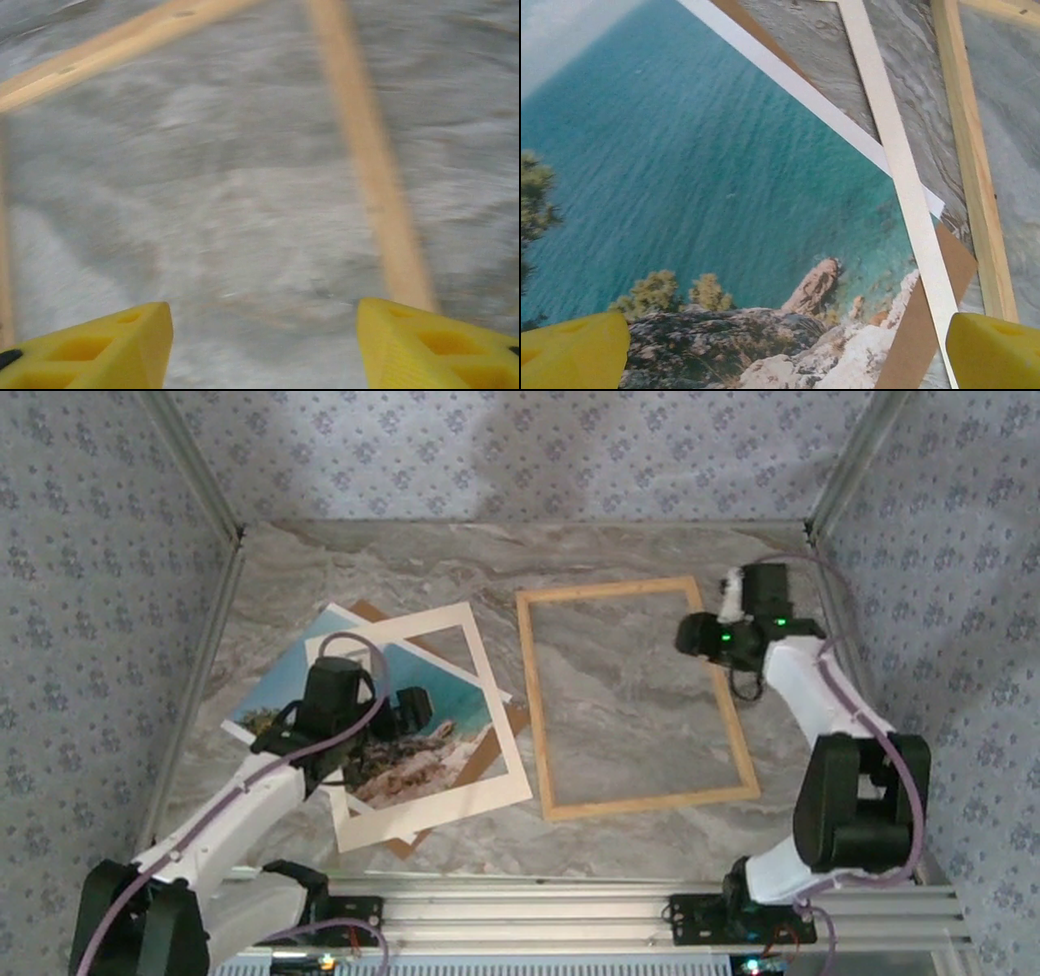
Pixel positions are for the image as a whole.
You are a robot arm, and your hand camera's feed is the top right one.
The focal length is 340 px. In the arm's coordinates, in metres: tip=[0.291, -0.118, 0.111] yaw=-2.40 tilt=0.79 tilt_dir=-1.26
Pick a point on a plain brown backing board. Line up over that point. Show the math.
Plain brown backing board: at (915, 342)
Spot straight below the gripper: (718, 314)
Error right in the picture: about 0.133 m
Error up in the picture: about -0.020 m
Picture right, in the arm's axes = (cos(yaw), sin(yaw)) = (cos(-2.40), sin(-2.40)) = (-0.737, -0.675)
Picture up, in the arm's axes = (-sin(yaw), cos(yaw)) = (0.675, -0.737)
Move = error right * picture right + error up * picture up = 0.133 * (-0.737, -0.675) + (-0.020) * (0.675, -0.737) = (-0.112, -0.075) m
Target = tip + move = (0.291, -0.118) + (-0.112, -0.075) = (0.179, -0.193) m
Distance to move = sqrt((-0.112)^2 + (-0.075)^2) = 0.135 m
Lined up already (within 0.02 m)? 0.135 >= 0.02, so no
